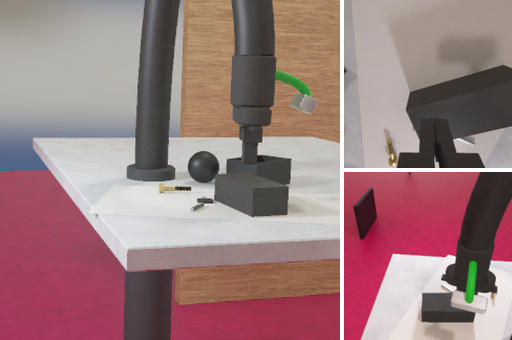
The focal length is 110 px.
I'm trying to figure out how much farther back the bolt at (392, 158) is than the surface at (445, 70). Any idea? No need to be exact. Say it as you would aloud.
Forty-seven millimetres
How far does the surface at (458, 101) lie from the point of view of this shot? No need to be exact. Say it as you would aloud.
One hundred seventeen millimetres
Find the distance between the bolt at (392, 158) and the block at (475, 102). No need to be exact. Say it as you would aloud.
One hundred seventy-one millimetres
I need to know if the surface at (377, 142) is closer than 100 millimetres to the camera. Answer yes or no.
No
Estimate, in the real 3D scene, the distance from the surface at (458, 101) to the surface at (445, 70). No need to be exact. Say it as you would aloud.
Forty-six millimetres
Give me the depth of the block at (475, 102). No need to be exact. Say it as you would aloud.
One hundred eighteen millimetres
